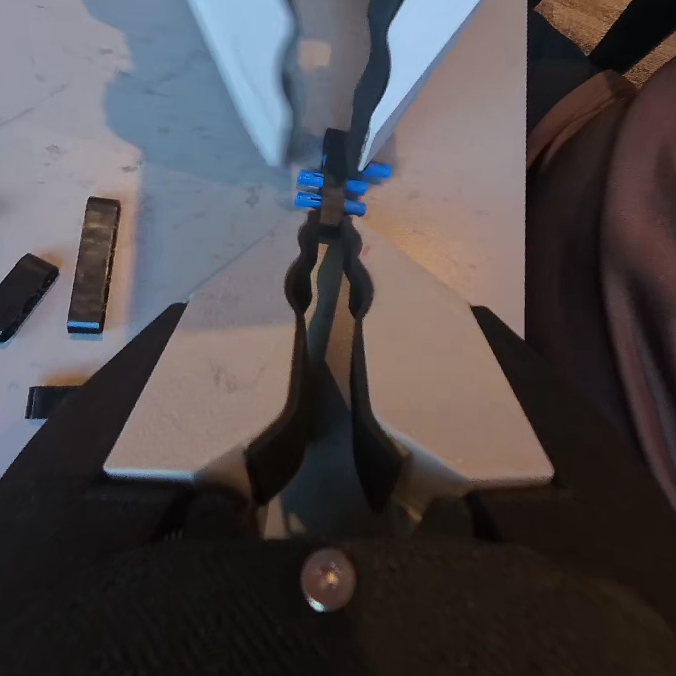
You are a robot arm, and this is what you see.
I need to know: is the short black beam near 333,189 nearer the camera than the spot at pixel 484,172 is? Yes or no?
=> Yes
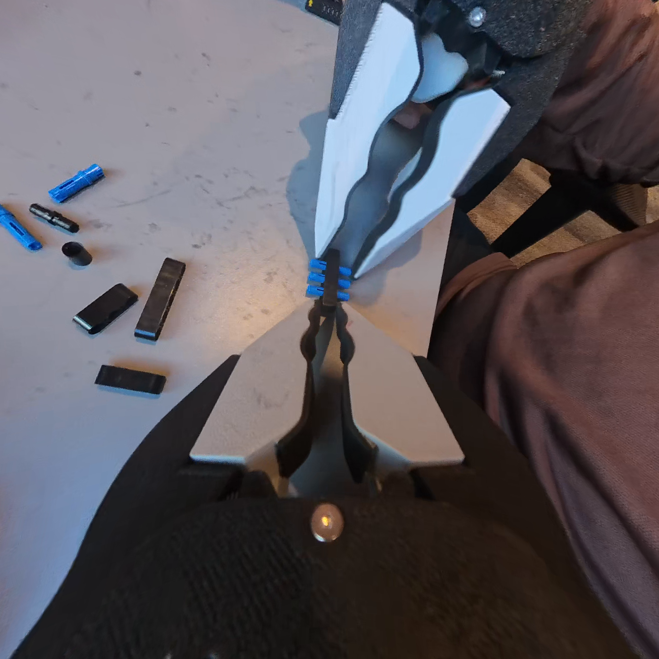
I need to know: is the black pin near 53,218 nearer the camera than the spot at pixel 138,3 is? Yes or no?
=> Yes
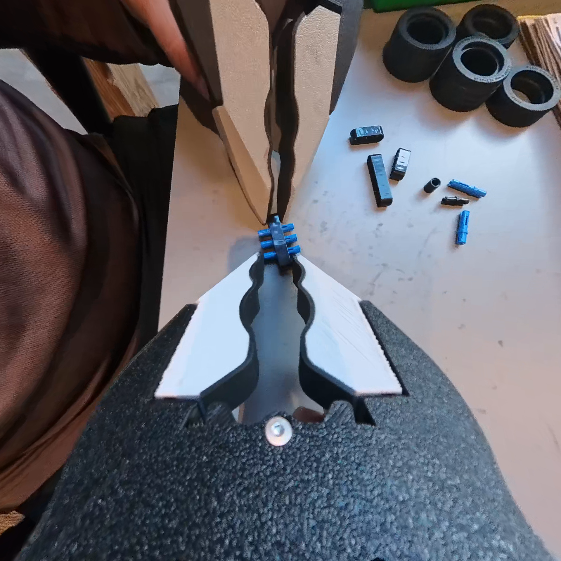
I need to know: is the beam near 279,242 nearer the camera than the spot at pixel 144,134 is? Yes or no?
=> Yes
